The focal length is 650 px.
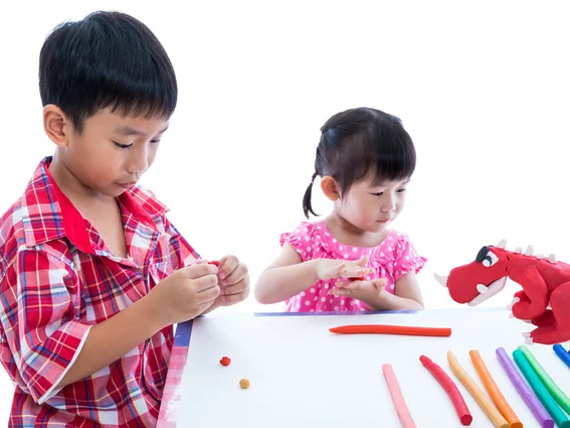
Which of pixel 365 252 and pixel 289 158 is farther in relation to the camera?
pixel 289 158

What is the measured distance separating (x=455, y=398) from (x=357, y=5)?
52.3 inches

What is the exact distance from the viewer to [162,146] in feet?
6.15

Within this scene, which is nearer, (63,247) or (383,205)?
(63,247)

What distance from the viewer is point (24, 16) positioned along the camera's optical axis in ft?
5.49

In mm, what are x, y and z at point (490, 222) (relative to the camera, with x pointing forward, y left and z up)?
(1990, -629, -25)

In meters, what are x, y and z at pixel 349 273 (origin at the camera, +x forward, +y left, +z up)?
(0.95, -0.09, -0.09)

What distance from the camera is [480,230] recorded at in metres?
1.98

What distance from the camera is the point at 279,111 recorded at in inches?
74.0

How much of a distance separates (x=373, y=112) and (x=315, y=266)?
11.7 inches

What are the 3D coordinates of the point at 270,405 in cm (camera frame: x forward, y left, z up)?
(72, 2, -21)

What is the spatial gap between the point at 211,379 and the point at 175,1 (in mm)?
1272

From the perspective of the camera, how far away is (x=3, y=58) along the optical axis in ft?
5.49

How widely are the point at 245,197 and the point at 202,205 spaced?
5.2 inches

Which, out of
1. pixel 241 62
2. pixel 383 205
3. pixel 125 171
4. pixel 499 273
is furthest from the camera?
pixel 241 62

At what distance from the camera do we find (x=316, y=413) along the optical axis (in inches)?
27.6

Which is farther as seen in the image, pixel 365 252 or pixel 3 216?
pixel 365 252

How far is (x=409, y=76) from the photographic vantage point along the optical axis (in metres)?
1.86

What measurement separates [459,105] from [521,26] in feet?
0.91

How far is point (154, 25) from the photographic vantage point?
176 cm

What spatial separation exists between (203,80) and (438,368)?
126 cm

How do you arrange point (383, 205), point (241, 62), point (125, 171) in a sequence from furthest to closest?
point (241, 62) > point (383, 205) > point (125, 171)

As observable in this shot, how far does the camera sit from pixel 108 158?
0.81 meters
